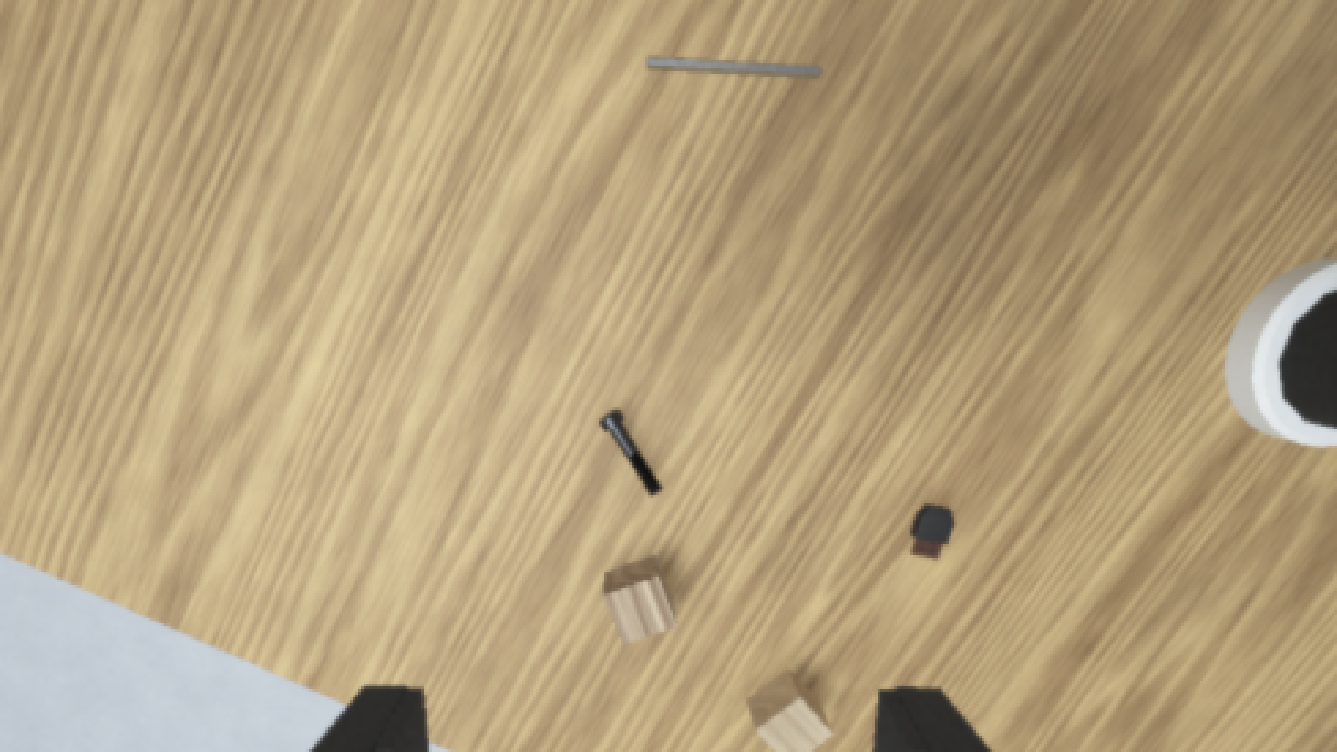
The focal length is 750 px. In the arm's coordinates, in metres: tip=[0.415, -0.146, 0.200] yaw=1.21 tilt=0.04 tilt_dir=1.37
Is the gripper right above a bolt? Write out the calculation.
Bolt: pixel (630, 449)
Spot straight below the gripper: (629, 414)
Error right in the image: about 0.001 m
Error up in the image: about -0.016 m
Image right, in the arm's axes = (cos(yaw), sin(yaw)) = (cos(1.21), sin(1.21)) = (0.353, 0.936)
Image up, in the arm's axes = (-sin(yaw), cos(yaw)) = (-0.936, 0.353)
Move = error right * image right + error up * image up = 0.001 * (0.353, 0.936) + (-0.016) * (-0.936, 0.353) = (0.015, -0.005) m
New position = tip + move = (0.415, -0.146) + (0.015, -0.005) = (0.430, -0.151) m
Distance to move = sqrt(0.015^2 + (-0.005)^2) = 0.016 m
Lined up (within 0.02 m)? 0.016 < 0.02, so yes
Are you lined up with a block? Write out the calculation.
Block: pixel (638, 600)
Spot straight below the gripper: (629, 414)
Error right in the image: about 0.004 m
Error up in the image: about -0.087 m
Image right, in the arm's axes = (cos(yaw), sin(yaw)) = (cos(1.21), sin(1.21)) = (0.353, 0.936)
Image up, in the arm's axes = (-sin(yaw), cos(yaw)) = (-0.936, 0.353)
Move = error right * image right + error up * image up = 0.004 * (0.353, 0.936) + (-0.087) * (-0.936, 0.353) = (0.083, -0.027) m
New position = tip + move = (0.415, -0.146) + (0.083, -0.027) = (0.498, -0.173) m
Distance to move = sqrt(0.083^2 + (-0.027)^2) = 0.087 m
Lined up (within 0.02 m)? 0.087 >= 0.02, so no
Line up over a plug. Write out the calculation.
Plug: pixel (930, 529)
Spot straight below the gripper: (629, 414)
Error right in the image: about 0.154 m
Error up in the image: about -0.058 m
Image right, in the arm's axes = (cos(yaw), sin(yaw)) = (cos(1.21), sin(1.21)) = (0.353, 0.936)
Image up, in the arm's axes = (-sin(yaw), cos(yaw)) = (-0.936, 0.353)
Move = error right * image right + error up * image up = 0.154 * (0.353, 0.936) + (-0.058) * (-0.936, 0.353) = (0.109, 0.124) m
New position = tip + move = (0.415, -0.146) + (0.109, 0.124) = (0.524, -0.022) m
Distance to move = sqrt(0.109^2 + 0.124^2) = 0.165 m
Lined up to begin with (within 0.02 m)? 0.165 >= 0.02, so no
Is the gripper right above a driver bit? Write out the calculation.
Driver bit: pixel (734, 66)
Spot straight below the gripper: (629, 414)
Error right in the image: about 0.046 m
Error up in the image: about 0.155 m
Image right, in the arm's axes = (cos(yaw), sin(yaw)) = (cos(1.21), sin(1.21)) = (0.353, 0.936)
Image up, in the arm's axes = (-sin(yaw), cos(yaw)) = (-0.936, 0.353)
Move = error right * image right + error up * image up = 0.046 * (0.353, 0.936) + 0.155 * (-0.936, 0.353) = (-0.129, 0.098) m
New position = tip + move = (0.415, -0.146) + (-0.129, 0.098) = (0.286, -0.048) m
Distance to move = sqrt((-0.129)^2 + 0.098^2) = 0.162 m
Lined up (within 0.02 m)? 0.162 >= 0.02, so no
